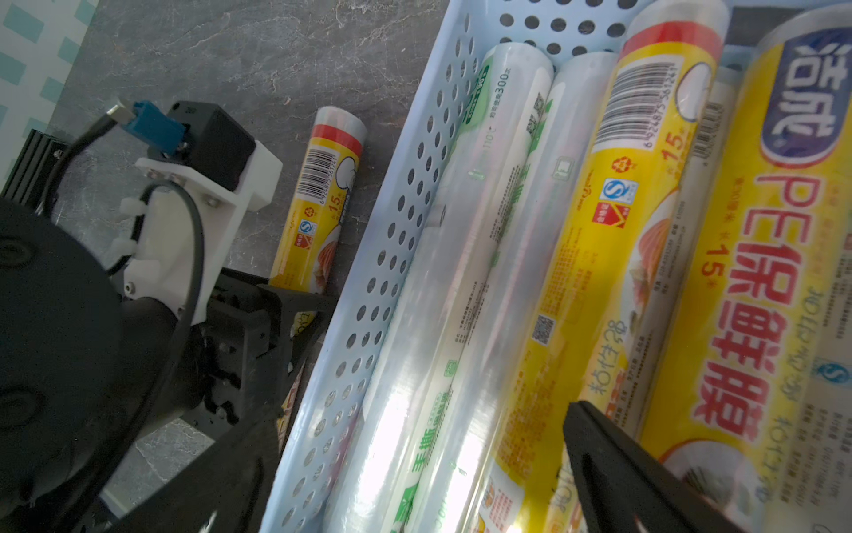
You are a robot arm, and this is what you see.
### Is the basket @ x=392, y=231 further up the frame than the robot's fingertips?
yes

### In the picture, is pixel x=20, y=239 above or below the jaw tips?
above

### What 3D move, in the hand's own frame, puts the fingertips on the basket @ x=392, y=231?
left: 1.7 cm, up: 2.6 cm and forward: 9.2 cm

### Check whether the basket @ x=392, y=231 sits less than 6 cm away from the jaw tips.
no

